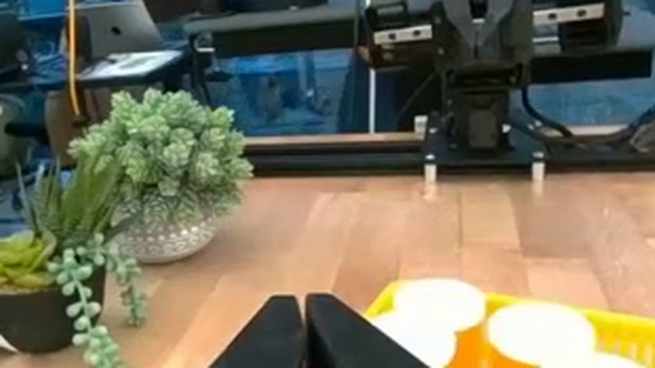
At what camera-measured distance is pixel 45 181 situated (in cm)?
46.1

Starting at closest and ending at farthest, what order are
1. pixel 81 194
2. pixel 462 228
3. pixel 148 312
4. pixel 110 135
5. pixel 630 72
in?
pixel 81 194, pixel 148 312, pixel 110 135, pixel 462 228, pixel 630 72

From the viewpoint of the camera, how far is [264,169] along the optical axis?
800 millimetres

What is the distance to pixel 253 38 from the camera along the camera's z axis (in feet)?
3.822

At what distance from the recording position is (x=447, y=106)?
2.482 feet

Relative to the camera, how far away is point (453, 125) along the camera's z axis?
0.790 metres

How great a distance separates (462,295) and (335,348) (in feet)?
0.935

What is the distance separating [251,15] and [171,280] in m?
0.729

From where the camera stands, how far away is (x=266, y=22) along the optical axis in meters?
1.156

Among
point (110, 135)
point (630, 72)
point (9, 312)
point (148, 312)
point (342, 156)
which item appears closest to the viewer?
point (9, 312)

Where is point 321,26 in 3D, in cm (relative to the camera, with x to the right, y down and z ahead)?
(-1.5, -26.0, 114.5)

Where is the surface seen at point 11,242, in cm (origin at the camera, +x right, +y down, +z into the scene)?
(-21.5, 4.0, 44.0)

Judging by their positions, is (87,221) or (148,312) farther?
(148,312)

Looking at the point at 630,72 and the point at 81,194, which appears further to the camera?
the point at 630,72

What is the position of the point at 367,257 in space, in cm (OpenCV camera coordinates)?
(3.1, 6.1, 57.4)

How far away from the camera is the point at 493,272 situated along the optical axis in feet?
1.753

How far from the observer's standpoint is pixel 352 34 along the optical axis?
1146mm

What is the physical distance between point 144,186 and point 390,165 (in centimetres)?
32.7

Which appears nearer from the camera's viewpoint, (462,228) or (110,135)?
(110,135)

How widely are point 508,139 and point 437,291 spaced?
0.424 meters

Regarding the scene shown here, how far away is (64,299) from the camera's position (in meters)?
0.427

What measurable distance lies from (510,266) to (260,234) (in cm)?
22.0

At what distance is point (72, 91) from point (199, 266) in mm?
1577
